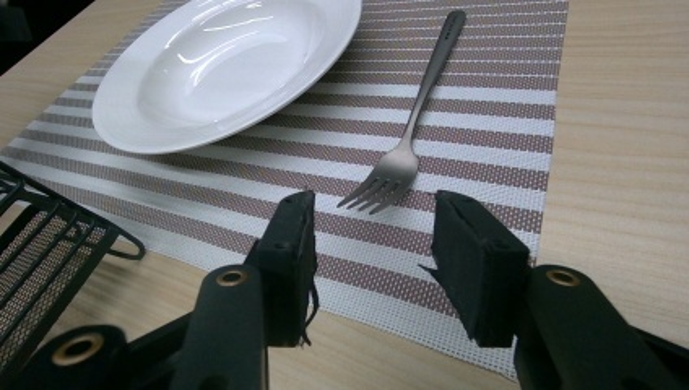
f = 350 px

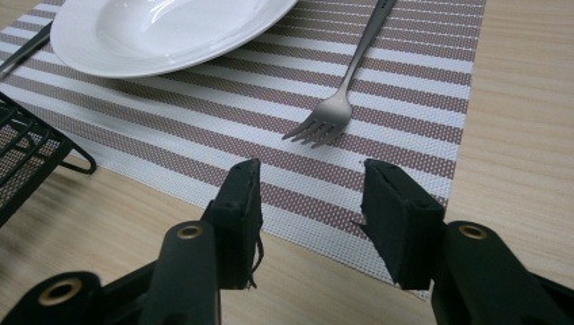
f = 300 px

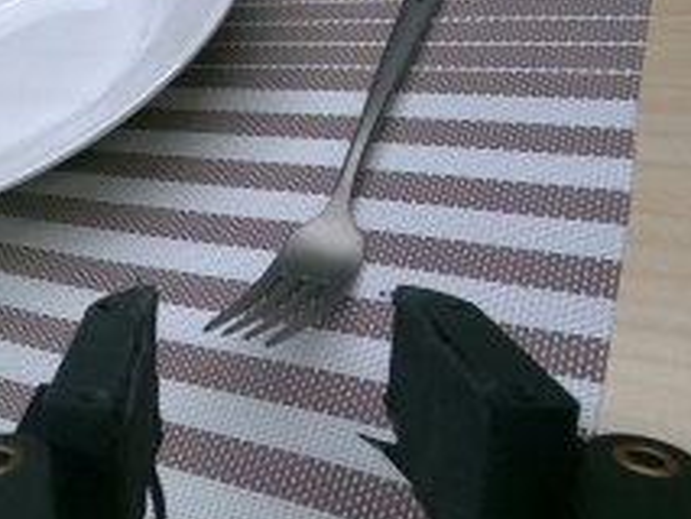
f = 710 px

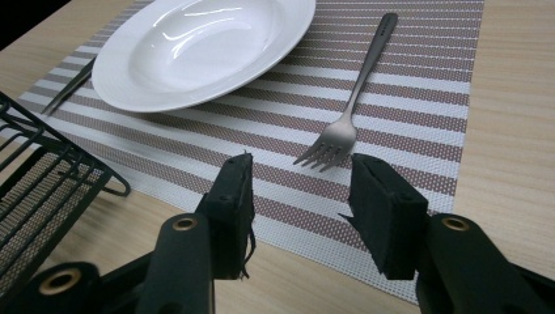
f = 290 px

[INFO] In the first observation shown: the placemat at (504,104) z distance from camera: 7.8 inches
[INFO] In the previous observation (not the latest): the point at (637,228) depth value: 7.5 inches
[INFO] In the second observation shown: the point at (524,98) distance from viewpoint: 6.6 inches
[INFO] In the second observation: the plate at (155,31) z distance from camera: 10.0 inches
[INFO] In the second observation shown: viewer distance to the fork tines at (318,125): 6.9 inches
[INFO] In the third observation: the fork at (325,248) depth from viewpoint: 7.7 inches
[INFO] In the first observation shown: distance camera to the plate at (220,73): 11.3 inches
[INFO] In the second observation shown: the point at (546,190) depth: 5.4 inches
